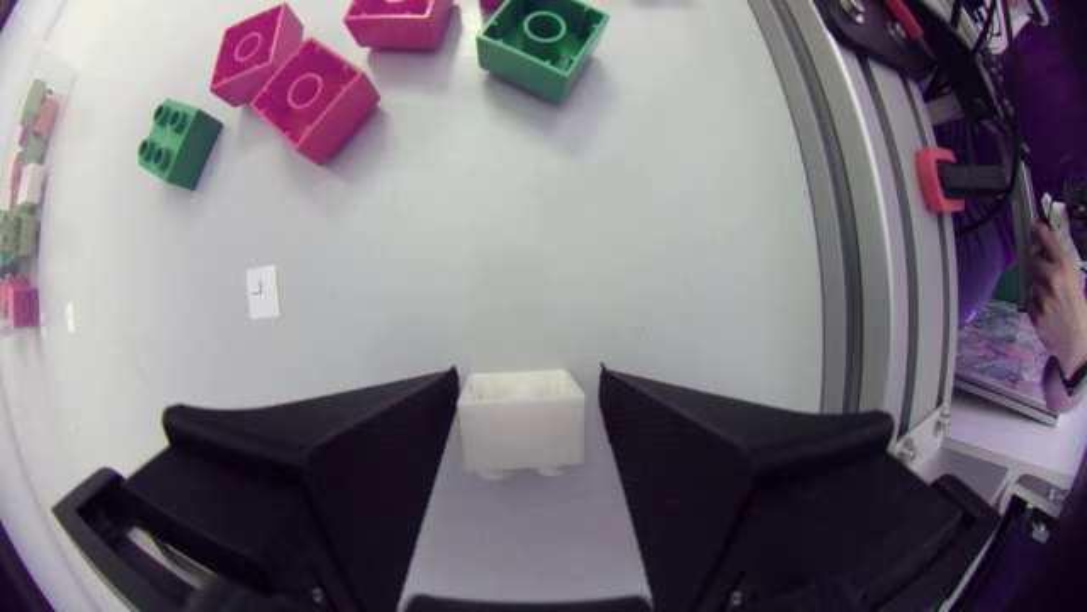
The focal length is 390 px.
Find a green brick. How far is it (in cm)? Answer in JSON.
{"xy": [537, 39], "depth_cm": 10.2}
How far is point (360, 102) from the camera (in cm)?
10.9
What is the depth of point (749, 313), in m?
0.126
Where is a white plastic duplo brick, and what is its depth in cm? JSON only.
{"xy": [518, 407], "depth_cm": 9.0}
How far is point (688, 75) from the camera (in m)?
0.127
